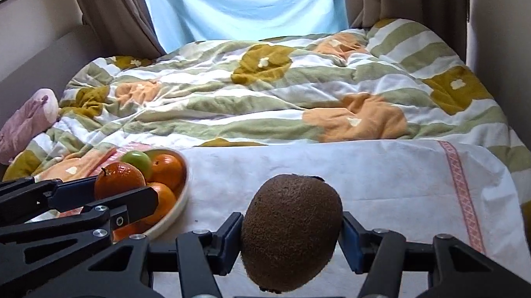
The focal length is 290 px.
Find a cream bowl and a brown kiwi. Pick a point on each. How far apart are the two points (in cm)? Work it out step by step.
Cream bowl: pixel (181, 200), depth: about 36.5 cm
Brown kiwi: pixel (290, 233), depth: about 11.1 cm
Gap across the image: about 14.6 cm
Depth gap = 36.5 - 11.1 = 25.4 cm
Distance = sqrt(gap across the image^2 + depth gap^2) = sqrt(14.6^2 + 25.4^2) = 29.3 cm
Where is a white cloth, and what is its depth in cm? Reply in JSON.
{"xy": [382, 175], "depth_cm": 38.2}
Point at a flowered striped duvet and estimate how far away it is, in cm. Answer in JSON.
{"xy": [265, 93], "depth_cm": 95.6}
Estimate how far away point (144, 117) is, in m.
1.00
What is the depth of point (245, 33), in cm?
156.1
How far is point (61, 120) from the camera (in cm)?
96.9
